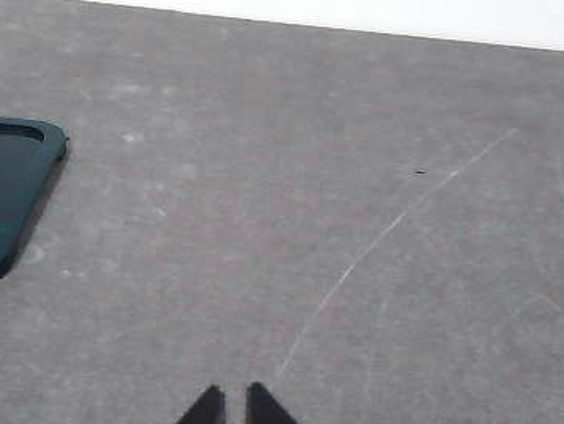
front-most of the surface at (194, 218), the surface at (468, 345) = surface at (468, 345)
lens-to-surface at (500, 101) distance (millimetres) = 599
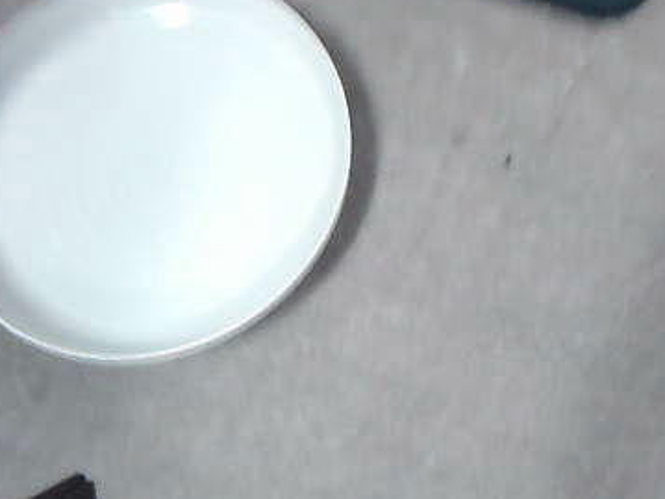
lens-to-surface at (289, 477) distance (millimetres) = 339
